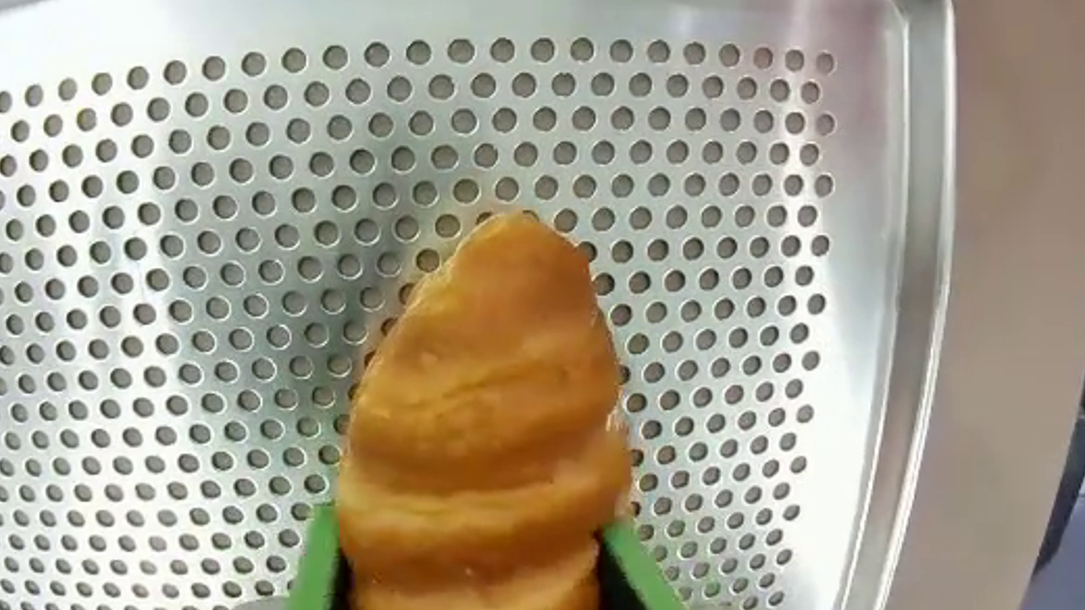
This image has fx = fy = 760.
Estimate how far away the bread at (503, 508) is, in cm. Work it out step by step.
Real size: about 4.7 cm
Edges: (337, 499), (612, 515)
Size in pixels = sqrt((612 - 337)^2 + (515 - 499)^2) = 275 px
Distance = focal length * real size / size in pixels = 760 * 4.7 / 275 = 13.0 cm
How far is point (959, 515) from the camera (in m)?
0.191
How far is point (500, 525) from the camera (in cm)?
11.7
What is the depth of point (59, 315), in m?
0.148
